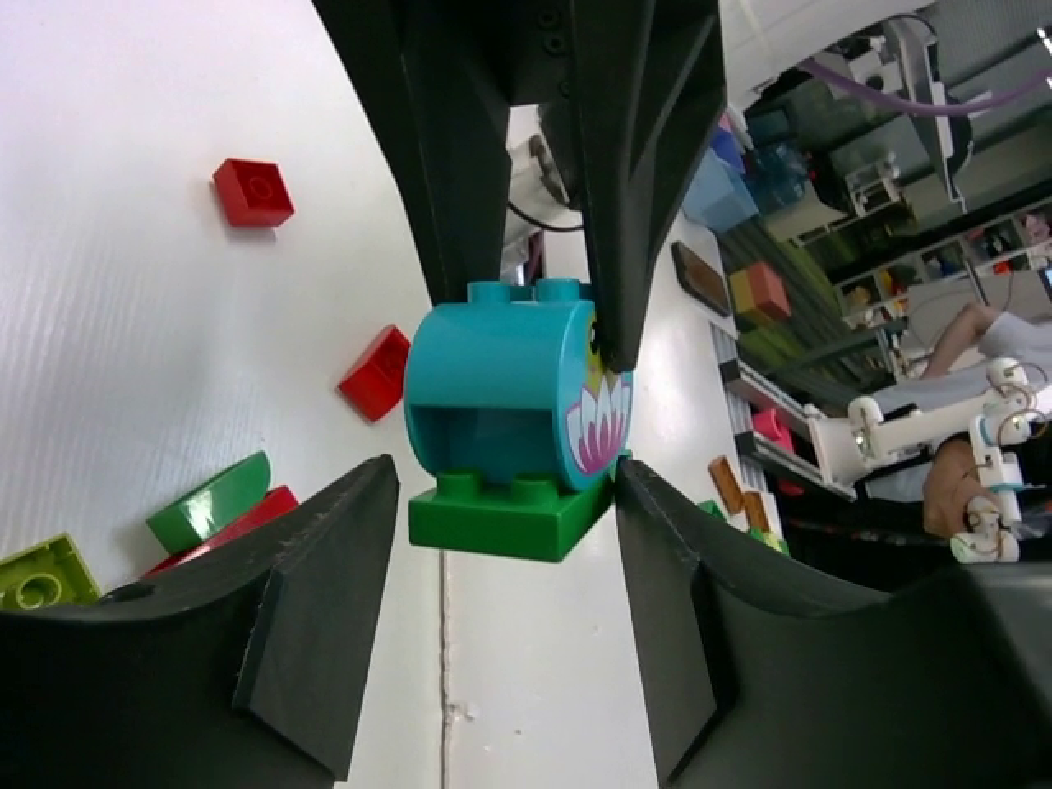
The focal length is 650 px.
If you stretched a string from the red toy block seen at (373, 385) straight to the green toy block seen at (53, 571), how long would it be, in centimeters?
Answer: 18.5 centimeters
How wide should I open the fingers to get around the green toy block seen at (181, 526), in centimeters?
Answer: 2.0 centimeters
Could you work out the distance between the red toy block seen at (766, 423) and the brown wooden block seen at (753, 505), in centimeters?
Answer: 18.0 centimeters
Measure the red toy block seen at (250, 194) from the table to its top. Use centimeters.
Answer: 2.2 centimeters
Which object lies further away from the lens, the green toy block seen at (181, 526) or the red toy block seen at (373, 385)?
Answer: the red toy block
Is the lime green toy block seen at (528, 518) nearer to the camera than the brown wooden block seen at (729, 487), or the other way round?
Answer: the lime green toy block
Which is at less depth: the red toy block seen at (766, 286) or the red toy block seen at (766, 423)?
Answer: the red toy block seen at (766, 423)
